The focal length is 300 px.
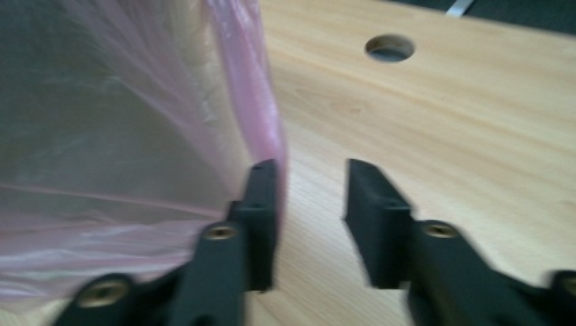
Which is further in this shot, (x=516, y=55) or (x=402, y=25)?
(x=402, y=25)

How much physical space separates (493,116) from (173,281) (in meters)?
0.267

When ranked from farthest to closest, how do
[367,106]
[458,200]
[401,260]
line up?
[367,106]
[458,200]
[401,260]

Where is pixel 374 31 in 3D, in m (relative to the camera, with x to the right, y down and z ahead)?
(0.096, -0.145, 0.326)

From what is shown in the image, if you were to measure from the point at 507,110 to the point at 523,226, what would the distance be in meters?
0.104

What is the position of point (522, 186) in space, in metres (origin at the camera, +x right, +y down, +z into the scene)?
(0.160, 0.016, 0.199)

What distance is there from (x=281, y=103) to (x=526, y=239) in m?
0.207

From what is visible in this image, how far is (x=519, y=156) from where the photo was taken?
0.213 m

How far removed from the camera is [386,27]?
12.90 inches

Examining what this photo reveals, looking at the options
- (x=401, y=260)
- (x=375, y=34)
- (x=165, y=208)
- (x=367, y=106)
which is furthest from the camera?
(x=375, y=34)

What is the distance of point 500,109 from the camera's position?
241 mm

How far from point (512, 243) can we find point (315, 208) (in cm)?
12.2

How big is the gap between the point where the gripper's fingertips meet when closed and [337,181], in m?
0.111

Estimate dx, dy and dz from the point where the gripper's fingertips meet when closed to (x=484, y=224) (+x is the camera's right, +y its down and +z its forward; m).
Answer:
(0.117, 0.033, 0.075)

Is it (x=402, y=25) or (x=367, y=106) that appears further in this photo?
(x=402, y=25)

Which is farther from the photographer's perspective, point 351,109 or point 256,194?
point 351,109

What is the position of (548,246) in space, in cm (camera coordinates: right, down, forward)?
(15.6, 5.0, 17.6)

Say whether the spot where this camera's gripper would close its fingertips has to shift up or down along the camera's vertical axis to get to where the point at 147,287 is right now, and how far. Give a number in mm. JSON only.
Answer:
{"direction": "down", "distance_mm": 19}

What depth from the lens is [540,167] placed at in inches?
8.12

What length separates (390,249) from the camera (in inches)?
3.02

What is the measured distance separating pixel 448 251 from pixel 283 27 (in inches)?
13.64

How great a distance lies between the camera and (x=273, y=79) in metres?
0.299

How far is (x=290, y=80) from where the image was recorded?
29.5cm

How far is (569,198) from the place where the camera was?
19.1cm

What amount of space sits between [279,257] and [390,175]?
99 millimetres

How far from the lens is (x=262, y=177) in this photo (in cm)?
9.4

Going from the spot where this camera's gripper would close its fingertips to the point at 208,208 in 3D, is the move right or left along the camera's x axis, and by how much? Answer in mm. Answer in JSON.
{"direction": "left", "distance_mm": 70}
